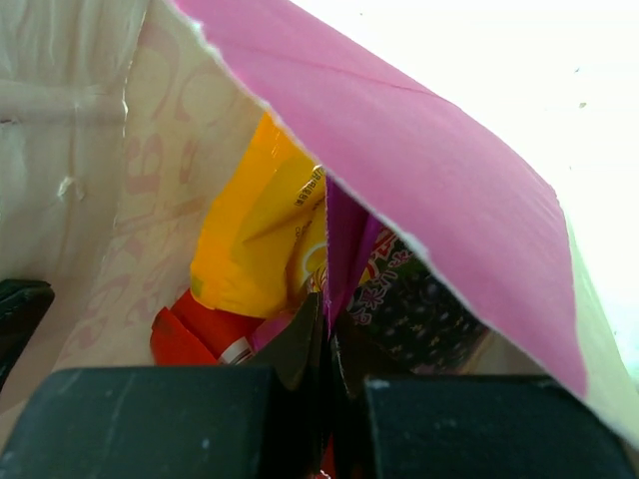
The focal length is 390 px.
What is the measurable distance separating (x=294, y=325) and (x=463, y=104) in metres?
0.284

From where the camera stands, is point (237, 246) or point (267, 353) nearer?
point (267, 353)

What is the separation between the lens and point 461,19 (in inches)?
12.61

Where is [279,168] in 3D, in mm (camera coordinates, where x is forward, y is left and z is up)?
(153, 19, 30)

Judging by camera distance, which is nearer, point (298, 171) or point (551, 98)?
point (298, 171)

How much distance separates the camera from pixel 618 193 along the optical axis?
11.26 inches

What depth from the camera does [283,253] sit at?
6.83 inches

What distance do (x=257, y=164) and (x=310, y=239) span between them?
4.2 centimetres

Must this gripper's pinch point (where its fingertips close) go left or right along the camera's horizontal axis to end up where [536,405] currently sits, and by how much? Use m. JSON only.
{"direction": "right", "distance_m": 0.019}

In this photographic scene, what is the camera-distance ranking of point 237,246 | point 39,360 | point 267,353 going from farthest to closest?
1. point 237,246
2. point 39,360
3. point 267,353

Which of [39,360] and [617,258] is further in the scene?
[617,258]

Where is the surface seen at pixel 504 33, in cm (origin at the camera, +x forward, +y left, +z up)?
(30.9, -14.1, 16.9)

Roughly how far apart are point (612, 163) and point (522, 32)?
12.2cm

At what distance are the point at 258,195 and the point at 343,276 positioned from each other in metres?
0.058

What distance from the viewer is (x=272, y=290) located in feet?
0.583

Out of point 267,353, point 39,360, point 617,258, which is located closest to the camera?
point 267,353

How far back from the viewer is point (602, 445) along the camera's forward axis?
3.0 centimetres

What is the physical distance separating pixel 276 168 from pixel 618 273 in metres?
0.276

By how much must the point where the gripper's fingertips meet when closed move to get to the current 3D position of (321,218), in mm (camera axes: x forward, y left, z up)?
(25, 1, 30)

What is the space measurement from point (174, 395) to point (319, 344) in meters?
0.063

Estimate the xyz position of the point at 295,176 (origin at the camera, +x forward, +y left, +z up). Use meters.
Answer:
(0.153, 0.013, 0.027)

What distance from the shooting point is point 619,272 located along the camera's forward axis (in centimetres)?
28.8

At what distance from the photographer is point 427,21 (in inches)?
12.98

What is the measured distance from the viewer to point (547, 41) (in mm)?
299

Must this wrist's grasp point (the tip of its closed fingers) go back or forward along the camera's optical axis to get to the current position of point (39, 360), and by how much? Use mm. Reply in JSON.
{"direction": "back", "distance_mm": 27}

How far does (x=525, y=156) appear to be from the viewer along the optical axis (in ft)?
1.008

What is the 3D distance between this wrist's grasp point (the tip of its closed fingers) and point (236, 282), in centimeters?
4.4
